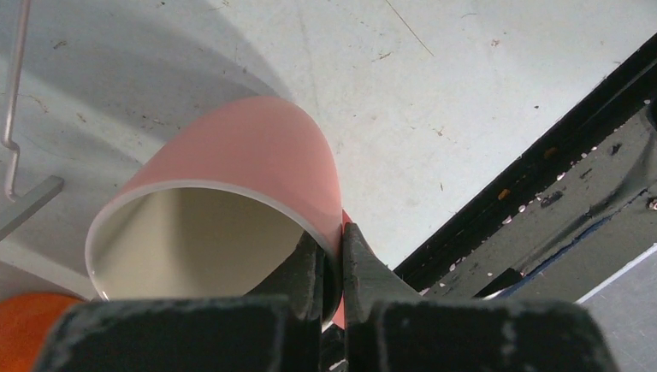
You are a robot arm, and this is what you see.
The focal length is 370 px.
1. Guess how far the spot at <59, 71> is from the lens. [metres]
0.192
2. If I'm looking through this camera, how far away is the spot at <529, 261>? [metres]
0.280
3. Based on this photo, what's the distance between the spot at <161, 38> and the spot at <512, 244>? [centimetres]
26.6
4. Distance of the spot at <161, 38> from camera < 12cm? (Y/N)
N
